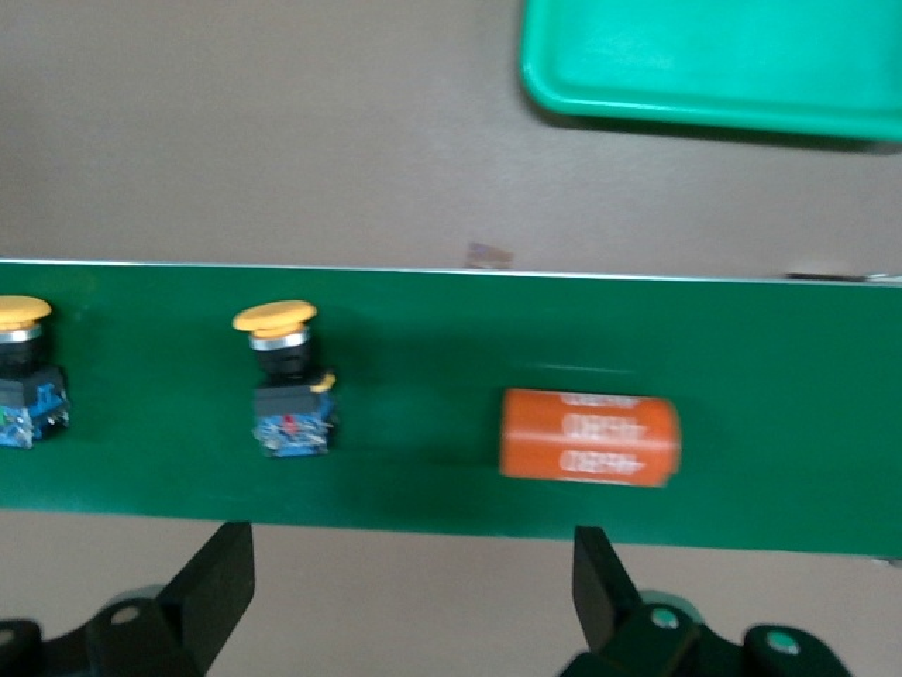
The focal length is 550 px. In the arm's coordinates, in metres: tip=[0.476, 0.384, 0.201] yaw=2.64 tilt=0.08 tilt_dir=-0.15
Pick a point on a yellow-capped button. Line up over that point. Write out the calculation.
Yellow-capped button: pixel (271, 320)
Where the gripper would land: (450, 415)
Error right in the picture ~ -0.088 m
Error up in the picture ~ 0.054 m
Picture right, in the arm's axes = (cos(yaw), sin(yaw)) = (cos(2.64), sin(2.64)) = (-0.877, 0.481)
Picture up, in the arm's axes = (-sin(yaw), cos(yaw)) = (-0.481, -0.877)
Move = error right * picture right + error up * picture up = -0.088 * (-0.877, 0.481) + 0.054 * (-0.481, -0.877) = (0.051, -0.090) m
Goal = tip + move = (0.476, 0.384) + (0.051, -0.090) = (0.527, 0.294) m
Distance to move = sqrt(0.051**2 + (-0.090)**2) = 0.103 m
Already lined up (within 0.02 m)? 0.103 >= 0.02, so no
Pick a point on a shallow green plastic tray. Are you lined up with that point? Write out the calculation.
Shallow green plastic tray: pixel (806, 66)
Where the gripper would land: (450, 415)
Error right in the picture ~ 0.208 m
Error up in the picture ~ 0.194 m
Picture right, in the arm's axes = (cos(yaw), sin(yaw)) = (cos(2.64), sin(2.64)) = (-0.877, 0.481)
Picture up, in the arm's axes = (-sin(yaw), cos(yaw)) = (-0.481, -0.877)
Move = error right * picture right + error up * picture up = 0.208 * (-0.877, 0.481) + 0.194 * (-0.481, -0.877) = (-0.276, -0.070) m
Goal = tip + move = (0.476, 0.384) + (-0.276, -0.070) = (0.200, 0.314) m
Distance to move = sqrt((-0.276)**2 + (-0.070)**2) = 0.285 m
Lined up (within 0.02 m)? 0.285 >= 0.02, so no
